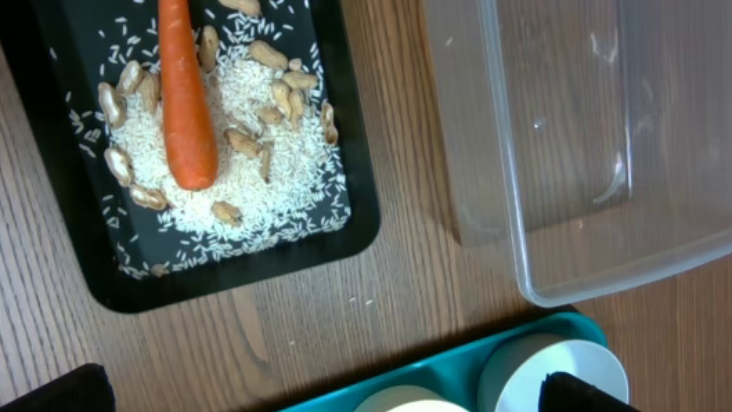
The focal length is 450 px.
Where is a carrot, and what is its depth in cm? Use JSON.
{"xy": [184, 90], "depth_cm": 26.7}
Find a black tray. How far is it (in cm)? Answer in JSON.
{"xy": [227, 268], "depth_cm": 31.2}
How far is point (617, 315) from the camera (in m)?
0.400
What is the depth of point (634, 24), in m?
0.342
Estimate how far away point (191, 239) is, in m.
0.309
